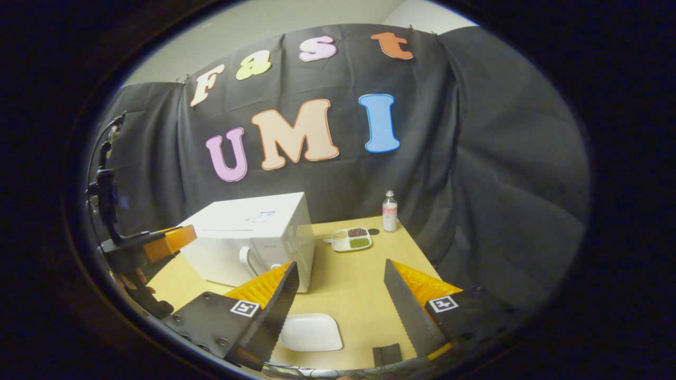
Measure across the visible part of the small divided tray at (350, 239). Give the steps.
Actual span ~ 17.3 cm
Opposite edges: (327, 242), (370, 236)
Span in the image = sqrt((370 - 327)**2 + (242 - 236)**2) = 43 px
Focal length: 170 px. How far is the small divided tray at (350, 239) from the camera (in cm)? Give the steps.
Depth = focal length * actual span / span in the image = 170 * 17.3 / 43 = 68.4 cm
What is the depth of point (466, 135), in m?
0.57
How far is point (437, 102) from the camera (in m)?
0.57
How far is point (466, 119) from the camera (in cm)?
53.3
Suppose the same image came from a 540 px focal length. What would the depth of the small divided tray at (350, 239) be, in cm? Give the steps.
Depth = focal length * actual span / span in the image = 540 * 17.3 / 43 = 217.3 cm
